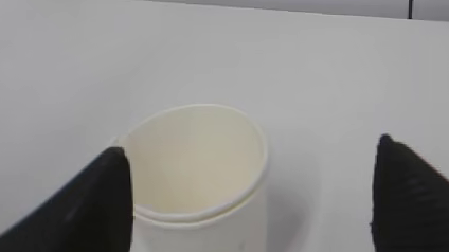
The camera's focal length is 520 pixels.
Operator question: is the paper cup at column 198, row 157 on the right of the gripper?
No.

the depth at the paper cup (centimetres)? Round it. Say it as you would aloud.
Twenty-six centimetres.

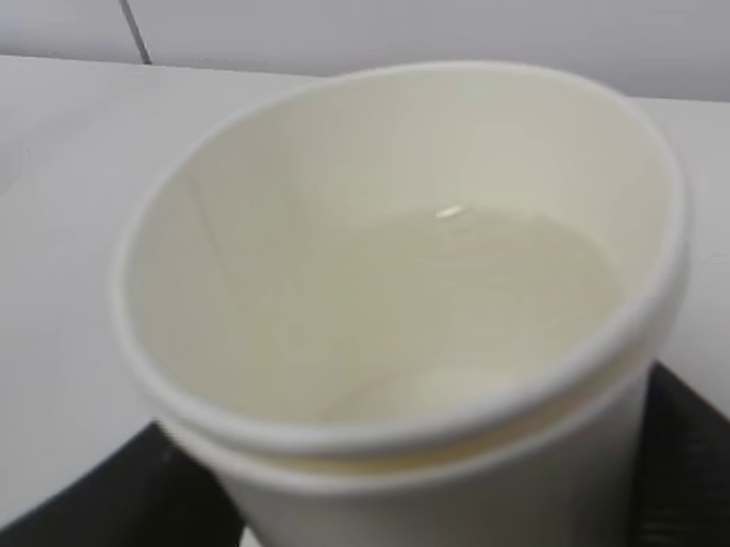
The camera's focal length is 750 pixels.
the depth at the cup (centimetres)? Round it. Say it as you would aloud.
Seven centimetres.

